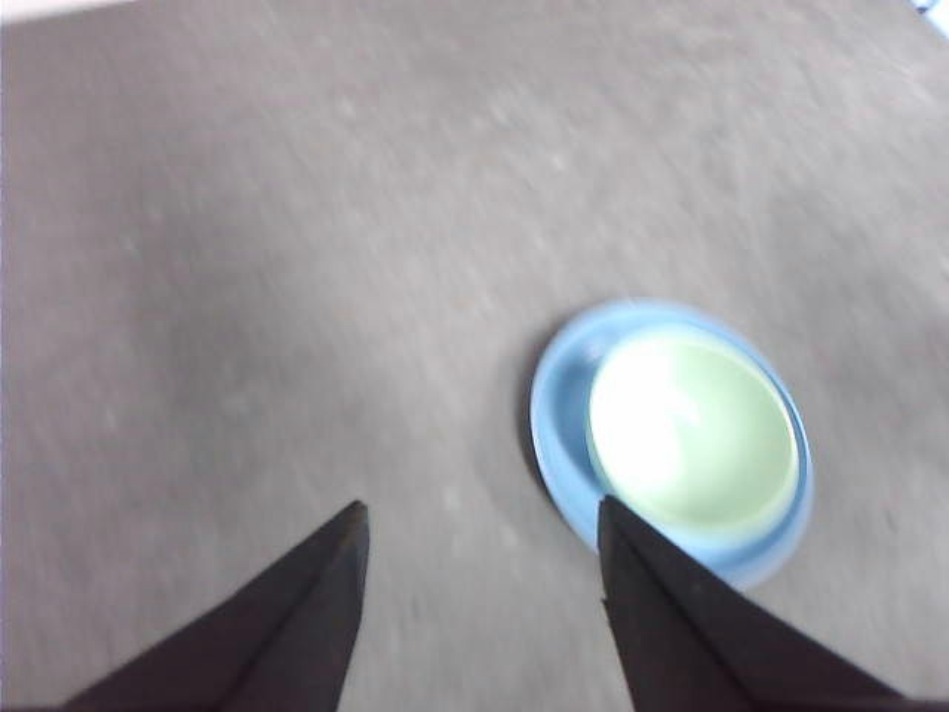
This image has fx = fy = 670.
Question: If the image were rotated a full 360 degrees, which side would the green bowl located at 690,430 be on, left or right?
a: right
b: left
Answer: a

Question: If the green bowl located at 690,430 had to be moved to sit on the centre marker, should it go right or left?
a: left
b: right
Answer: a

